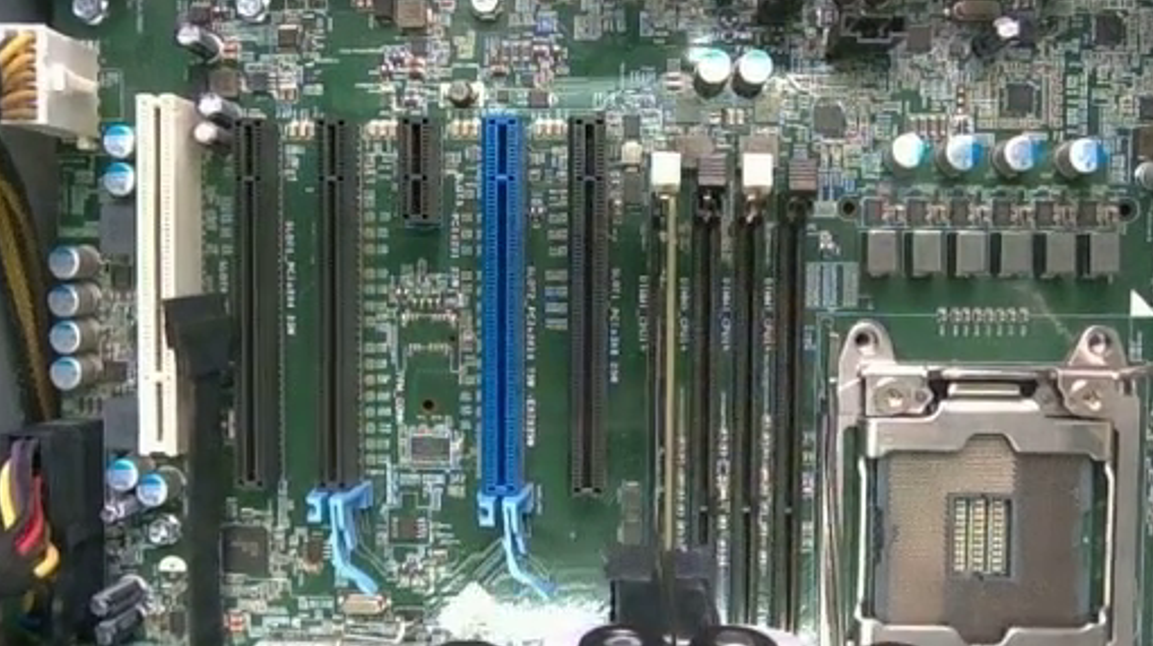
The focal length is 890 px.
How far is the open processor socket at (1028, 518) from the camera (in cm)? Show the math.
Actual size ≈ 7.0 cm
Endpoints: (853, 516), (1140, 520)
Apparent size = √((1140 - 853)² + (520 - 516)²) = 287 px
Distance = focal length × actual size / apparent size = 890 × 7.0 / 287 = 21.7 cm
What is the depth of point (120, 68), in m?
0.222
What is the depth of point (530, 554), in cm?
22.2
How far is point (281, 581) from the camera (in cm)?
22.5
